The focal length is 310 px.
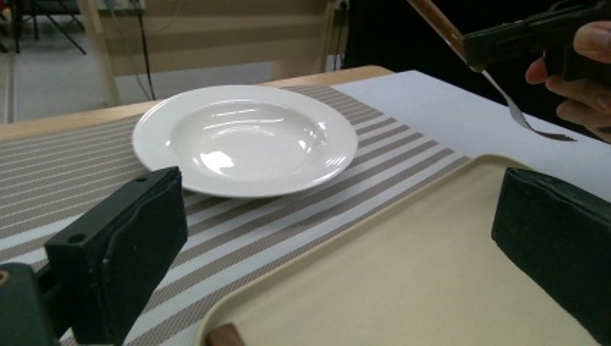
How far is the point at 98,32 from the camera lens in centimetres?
122.6

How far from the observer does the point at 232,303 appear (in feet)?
0.60

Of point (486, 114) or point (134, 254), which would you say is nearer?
point (134, 254)

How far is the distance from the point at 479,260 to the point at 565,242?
195 mm

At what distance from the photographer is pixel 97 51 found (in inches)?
52.37

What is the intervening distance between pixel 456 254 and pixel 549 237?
188 mm

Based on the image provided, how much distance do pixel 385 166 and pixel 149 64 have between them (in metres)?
1.33

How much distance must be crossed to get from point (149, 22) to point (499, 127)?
1.34 meters

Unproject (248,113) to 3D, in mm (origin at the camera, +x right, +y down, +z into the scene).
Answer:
(-66, -70, 370)

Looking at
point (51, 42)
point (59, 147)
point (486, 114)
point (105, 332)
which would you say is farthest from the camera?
point (51, 42)

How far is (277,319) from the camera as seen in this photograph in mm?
187

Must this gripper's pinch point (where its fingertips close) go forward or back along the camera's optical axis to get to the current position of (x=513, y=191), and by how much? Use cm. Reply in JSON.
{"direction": "back", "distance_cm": 2.9}

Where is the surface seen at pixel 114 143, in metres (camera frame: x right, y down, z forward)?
(-0.197, -0.030, 0.323)

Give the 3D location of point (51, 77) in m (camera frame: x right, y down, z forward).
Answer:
(-1.732, -0.653, 2.119)

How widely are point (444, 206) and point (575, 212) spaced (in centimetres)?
23.5

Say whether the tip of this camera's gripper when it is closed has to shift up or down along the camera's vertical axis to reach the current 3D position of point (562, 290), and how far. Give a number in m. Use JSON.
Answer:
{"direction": "down", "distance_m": 0.020}

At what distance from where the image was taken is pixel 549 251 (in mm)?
74

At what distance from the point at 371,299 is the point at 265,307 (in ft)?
0.23

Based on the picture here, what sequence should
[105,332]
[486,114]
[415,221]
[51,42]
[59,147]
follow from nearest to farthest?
1. [105,332]
2. [415,221]
3. [59,147]
4. [486,114]
5. [51,42]

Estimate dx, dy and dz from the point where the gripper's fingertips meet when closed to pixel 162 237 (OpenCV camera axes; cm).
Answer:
(-4.6, 0.9, -3.5)

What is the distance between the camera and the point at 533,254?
78mm

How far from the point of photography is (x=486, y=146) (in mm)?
406

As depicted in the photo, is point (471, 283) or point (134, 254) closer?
point (134, 254)

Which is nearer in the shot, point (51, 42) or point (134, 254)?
point (134, 254)

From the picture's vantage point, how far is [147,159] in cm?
24.9

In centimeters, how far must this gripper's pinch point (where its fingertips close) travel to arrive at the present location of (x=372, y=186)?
20.3

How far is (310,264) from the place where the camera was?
8.59 inches
